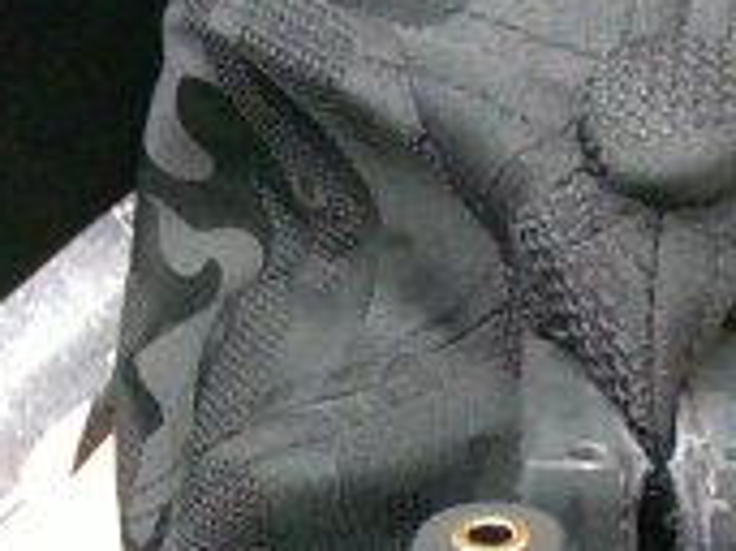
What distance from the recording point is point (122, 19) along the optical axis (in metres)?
1.438

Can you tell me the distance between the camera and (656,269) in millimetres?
95

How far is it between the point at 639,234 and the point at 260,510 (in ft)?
0.210

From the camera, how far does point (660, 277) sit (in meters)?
0.095

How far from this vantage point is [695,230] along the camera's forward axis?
9.7 cm

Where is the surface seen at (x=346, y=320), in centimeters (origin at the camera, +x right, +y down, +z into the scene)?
(-0.3, 0.7, 14.9)

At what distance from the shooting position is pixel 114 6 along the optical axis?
141.9cm

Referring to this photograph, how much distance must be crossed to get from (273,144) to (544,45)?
0.050 meters

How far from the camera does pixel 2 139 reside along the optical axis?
56.96 inches

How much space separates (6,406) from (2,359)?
101 mm

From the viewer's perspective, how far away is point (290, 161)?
0.152 m

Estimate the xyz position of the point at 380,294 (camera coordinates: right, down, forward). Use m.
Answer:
(0.002, 0.003, 0.144)

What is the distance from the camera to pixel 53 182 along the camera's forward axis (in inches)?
60.33

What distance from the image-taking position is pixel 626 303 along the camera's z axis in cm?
9.5

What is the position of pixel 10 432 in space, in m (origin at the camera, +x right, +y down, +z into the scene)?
(-0.527, 0.240, 1.521)

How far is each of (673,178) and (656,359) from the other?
1.9cm
